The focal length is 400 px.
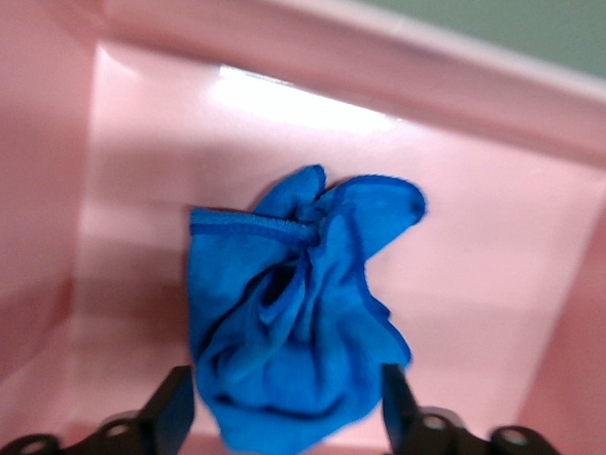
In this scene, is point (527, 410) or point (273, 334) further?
point (527, 410)

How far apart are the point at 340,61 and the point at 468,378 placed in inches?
8.60

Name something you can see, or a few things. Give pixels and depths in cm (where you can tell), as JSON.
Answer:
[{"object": "tub", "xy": [495, 293], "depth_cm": 24.7}, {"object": "rag", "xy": [290, 325]}]

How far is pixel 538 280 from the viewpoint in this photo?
0.817 feet

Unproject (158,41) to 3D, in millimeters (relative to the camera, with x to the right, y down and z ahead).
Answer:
(-65, -84, 182)

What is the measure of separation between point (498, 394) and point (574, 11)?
0.784 feet

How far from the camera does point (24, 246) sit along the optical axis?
16.7cm

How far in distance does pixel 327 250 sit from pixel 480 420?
0.187 m

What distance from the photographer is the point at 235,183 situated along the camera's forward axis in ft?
0.691

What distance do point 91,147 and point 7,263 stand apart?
6.6 cm

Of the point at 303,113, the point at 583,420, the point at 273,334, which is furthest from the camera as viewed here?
the point at 583,420

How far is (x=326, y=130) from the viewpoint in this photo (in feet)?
0.686

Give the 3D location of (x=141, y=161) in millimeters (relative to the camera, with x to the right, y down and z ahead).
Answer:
(-81, -33, 202)

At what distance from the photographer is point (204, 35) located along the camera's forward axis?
163 mm

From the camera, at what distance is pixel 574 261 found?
0.249 m

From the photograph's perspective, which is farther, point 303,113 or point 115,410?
point 115,410

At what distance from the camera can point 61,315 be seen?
0.207 m

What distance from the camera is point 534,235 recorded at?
240mm
